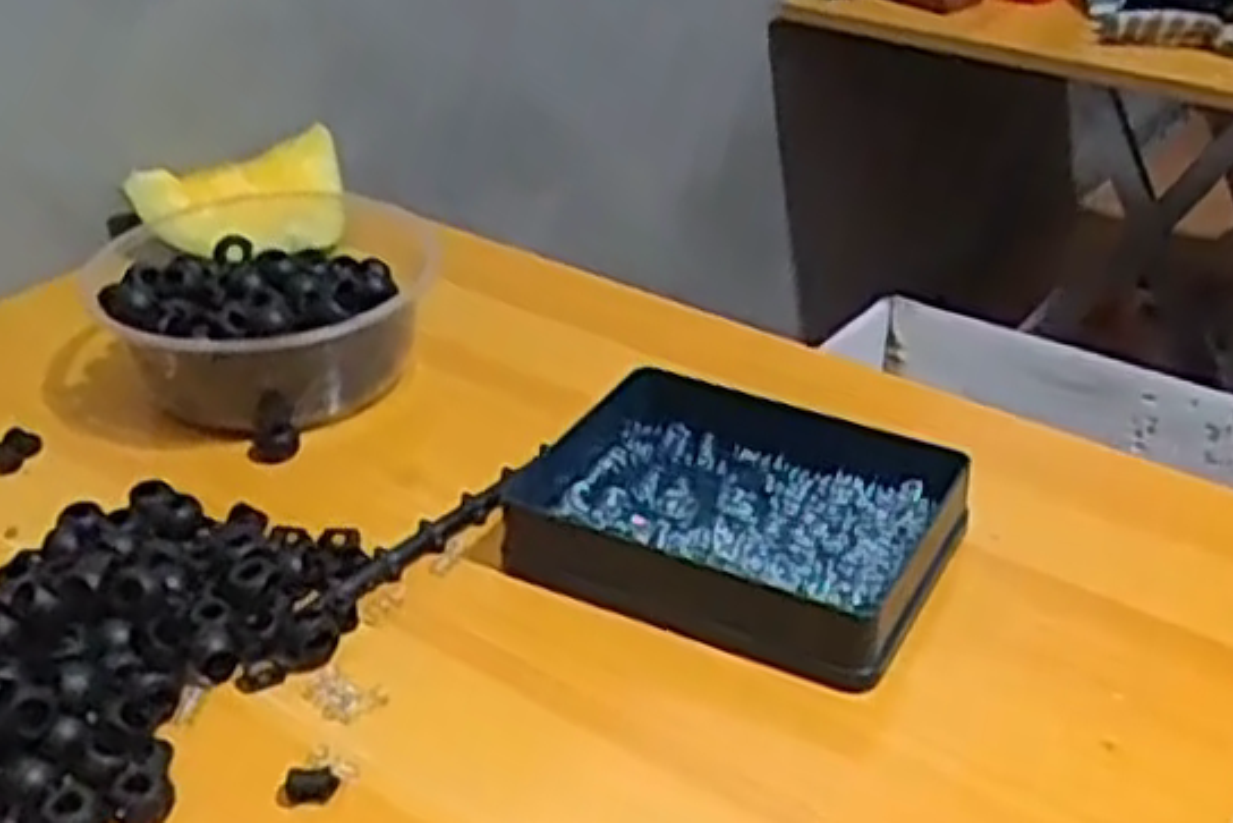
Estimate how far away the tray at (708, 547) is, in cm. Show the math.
Endpoints: (532, 459), (933, 589)
Physical size ≈ 15.6 cm
Size in the image = √((933 − 532)² + (589 − 459)²) = 422 px
Focal length ≈ 1380 px
Depth = focal length × physical size / size in the image = 1380 × 15.6 / 422 = 51.0 cm
